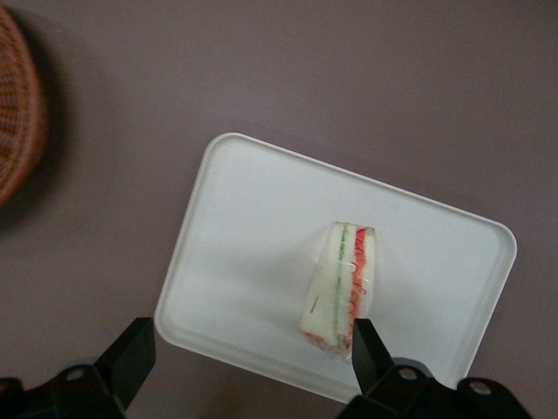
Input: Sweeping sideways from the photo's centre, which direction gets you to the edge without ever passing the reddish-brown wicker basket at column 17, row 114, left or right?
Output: Right
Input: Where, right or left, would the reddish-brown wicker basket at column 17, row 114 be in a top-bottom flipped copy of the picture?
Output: Left
